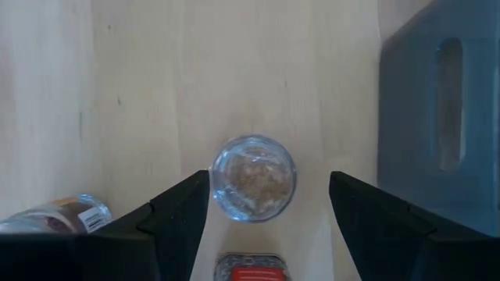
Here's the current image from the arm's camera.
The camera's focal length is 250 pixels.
Horizontally speaking, is the grey bin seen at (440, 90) right of the tool tip? Format: JSON

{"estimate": true}

Along the gripper's pointing direction, how far is the fingertip plane from the grey bin? Report lengths in mm. Format: JSON

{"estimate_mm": 24}

